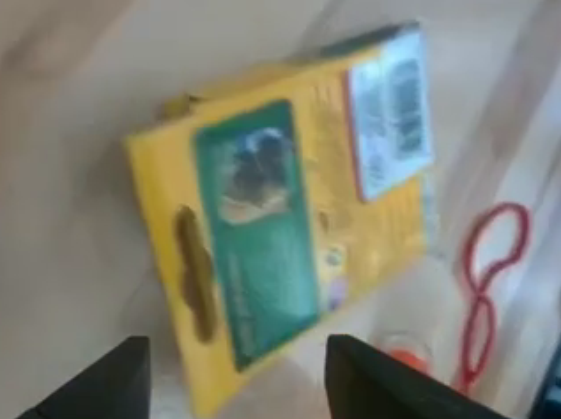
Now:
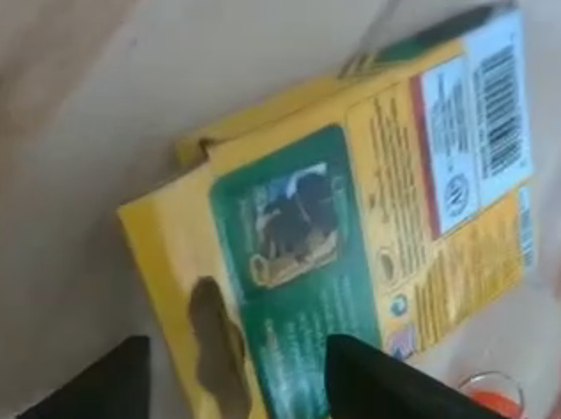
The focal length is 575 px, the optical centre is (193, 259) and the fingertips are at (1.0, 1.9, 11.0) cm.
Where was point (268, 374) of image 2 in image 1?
[232, 301]
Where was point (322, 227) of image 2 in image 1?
[275, 180]
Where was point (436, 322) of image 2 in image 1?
[361, 277]
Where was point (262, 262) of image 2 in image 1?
[229, 202]
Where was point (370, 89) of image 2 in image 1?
[313, 75]
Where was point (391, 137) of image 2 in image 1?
[327, 116]
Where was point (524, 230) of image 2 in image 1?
[427, 208]
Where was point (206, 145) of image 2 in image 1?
[190, 101]
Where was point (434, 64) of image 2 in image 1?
[359, 63]
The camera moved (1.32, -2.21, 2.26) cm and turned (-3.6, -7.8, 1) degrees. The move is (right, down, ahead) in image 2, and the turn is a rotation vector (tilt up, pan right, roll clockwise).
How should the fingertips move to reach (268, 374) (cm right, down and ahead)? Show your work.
In image 1: (232, 301)
Lens distortion: small
Without the rotation = (232, 301) rotated by (3.6, 7.8, -1) degrees = (312, 264)
Shift in y = 264 - 374 = -110 px
Pixels from centre = 264 - 259 = 5 px
Depth = (focal length · move down - pixels from centre · move ahead) / shift = (575 · (-2.21) - 5 · 2.26) / (-110) = (-1270.75 - 11.3) / (-110) = -1282.05 / (-110) = 11.7 cm
Right of the camera = (x - centre x) · depth / focal length = (268 - 193) · 11.7 / 575 = 1.5 cm
Down from the camera = (y - centre y) · depth / focal length = (374 - 259) · 11.7 / 575 = 2.3 cm
Offset = (right, down, depth) - fingertips = (1.5, 2.3, 11.7) - (1.0, 1.9, 11.0) = (0.5, 0.4, 0.7) cm
Is that point where the fingertips would close? yes
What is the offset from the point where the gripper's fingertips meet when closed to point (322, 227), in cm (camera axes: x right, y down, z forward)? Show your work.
In image 1: (275, 180)
Lens distortion: small
Without the rotation = (275, 180) rotated by (3.6, 7.8, -1) degrees = (357, 138)
Shift in y = 138 - 227 = -89 px
Pixels from centre = 138 - 259 = -121 px
Depth = (focal length · move down - pixels from centre · move ahead) / shift = (575 · (-2.21) - (-121) · 2.26) / (-89) = (-1270.75 - (-273.46)) / (-89) = -997.29 / (-89) = 11.2 cm
Right of the camera = (x - centre x) · depth / focal length = (322 - 193) · 11.2 / 575 = 2.5 cm
Down from the camera = (y - centre y) · depth / focal length = (227 - 259) · 11.2 / 575 = -0.6 cm
Offset = (right, down, depth) - fingertips = (2.5, -0.6, 11.2) - (1.0, 1.9, 11.0) = (1.5, -2.5, 0.2) cm
Is that point where the fingertips would close? no
